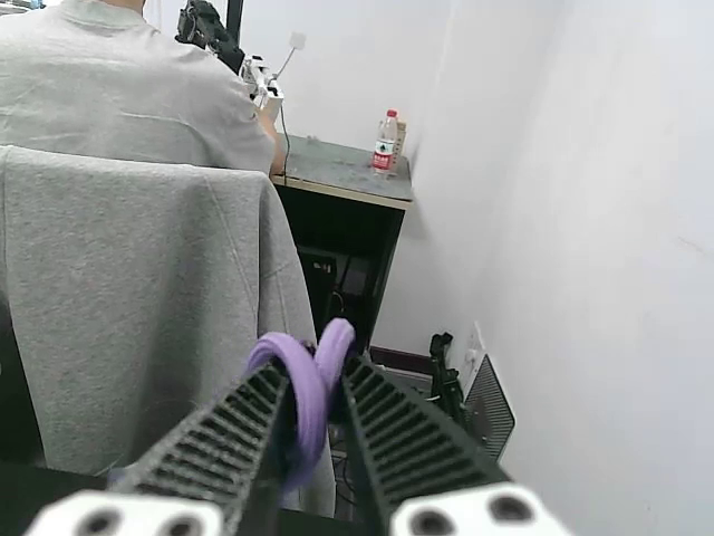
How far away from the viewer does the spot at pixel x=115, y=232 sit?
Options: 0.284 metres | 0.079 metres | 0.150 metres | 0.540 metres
0.540 metres

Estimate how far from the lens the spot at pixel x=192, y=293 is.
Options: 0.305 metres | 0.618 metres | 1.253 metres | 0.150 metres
0.618 metres

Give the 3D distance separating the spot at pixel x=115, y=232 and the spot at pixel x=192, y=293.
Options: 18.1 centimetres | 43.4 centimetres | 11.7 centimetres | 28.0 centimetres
11.7 centimetres

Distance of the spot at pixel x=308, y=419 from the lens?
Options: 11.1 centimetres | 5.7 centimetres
11.1 centimetres

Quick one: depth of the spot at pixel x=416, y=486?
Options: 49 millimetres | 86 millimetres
86 millimetres

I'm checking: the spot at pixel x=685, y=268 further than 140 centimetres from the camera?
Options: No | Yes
No

